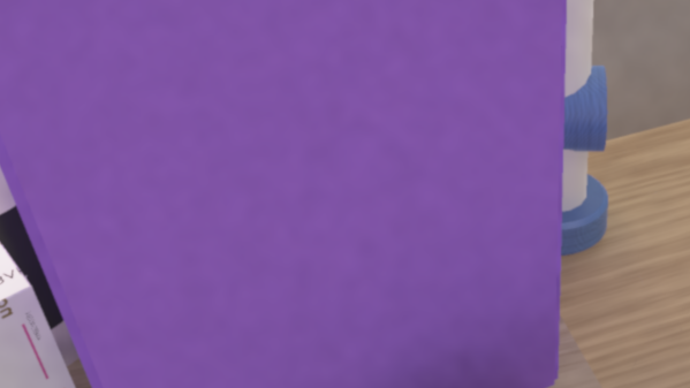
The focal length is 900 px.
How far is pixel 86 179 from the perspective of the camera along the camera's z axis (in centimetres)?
41.3

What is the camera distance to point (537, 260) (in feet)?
1.842

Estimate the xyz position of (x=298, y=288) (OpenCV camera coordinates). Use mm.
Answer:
(-25, 51, 496)

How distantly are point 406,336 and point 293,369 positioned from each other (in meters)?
0.072

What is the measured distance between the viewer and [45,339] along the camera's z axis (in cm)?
50.3

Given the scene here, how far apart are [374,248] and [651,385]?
0.837 ft

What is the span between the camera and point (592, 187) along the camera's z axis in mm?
756

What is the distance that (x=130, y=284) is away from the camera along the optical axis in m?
0.452

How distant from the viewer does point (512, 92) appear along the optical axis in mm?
483

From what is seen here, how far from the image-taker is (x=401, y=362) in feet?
1.838

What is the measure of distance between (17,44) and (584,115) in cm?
43.4

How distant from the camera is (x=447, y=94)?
1.531 ft

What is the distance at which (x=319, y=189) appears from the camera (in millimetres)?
466

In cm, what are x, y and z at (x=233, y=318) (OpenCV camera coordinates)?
(-6.0, 6.7, 48.9)

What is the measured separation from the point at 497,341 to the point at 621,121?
627mm

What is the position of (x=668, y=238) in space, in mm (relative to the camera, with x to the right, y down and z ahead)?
(271, 38, 746)
